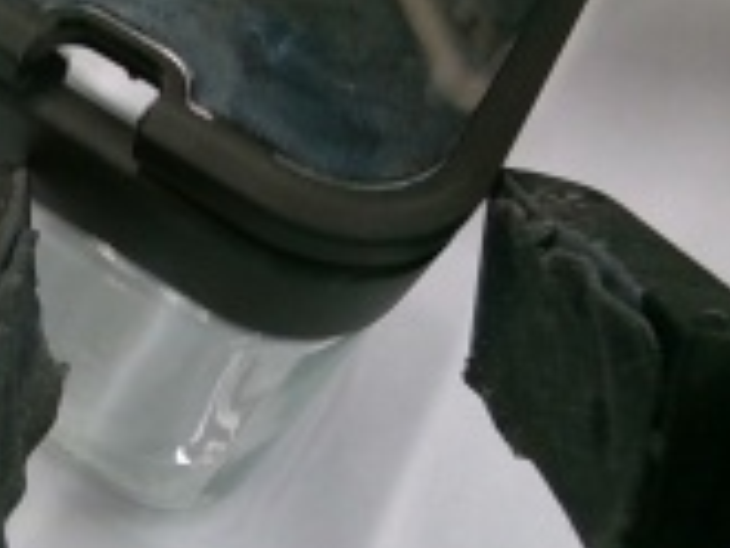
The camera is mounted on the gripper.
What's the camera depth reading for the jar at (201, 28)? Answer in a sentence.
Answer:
The depth is 4.1 inches.
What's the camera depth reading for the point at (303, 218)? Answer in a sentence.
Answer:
The depth is 3.9 inches.
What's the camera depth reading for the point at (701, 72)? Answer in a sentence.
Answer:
The depth is 10.6 inches.
